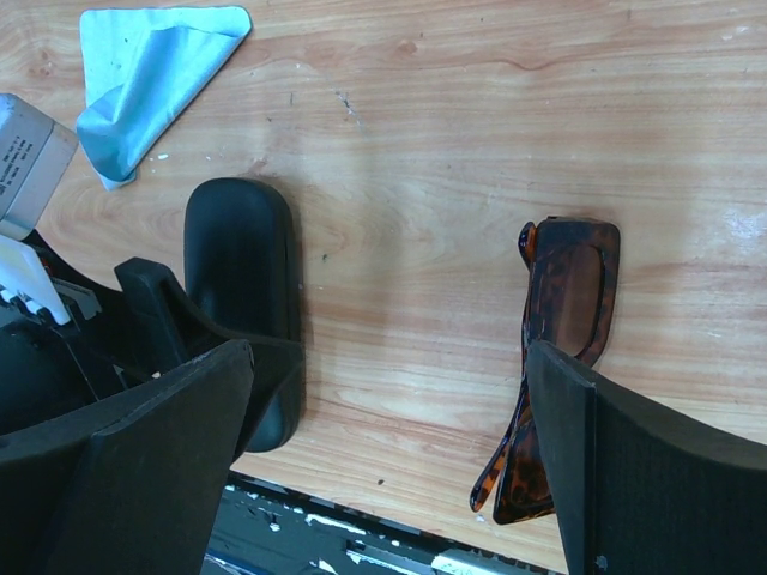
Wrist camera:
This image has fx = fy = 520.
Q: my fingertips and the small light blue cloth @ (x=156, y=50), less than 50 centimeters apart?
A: Yep.
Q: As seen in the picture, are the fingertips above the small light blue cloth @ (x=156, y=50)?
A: Nope.
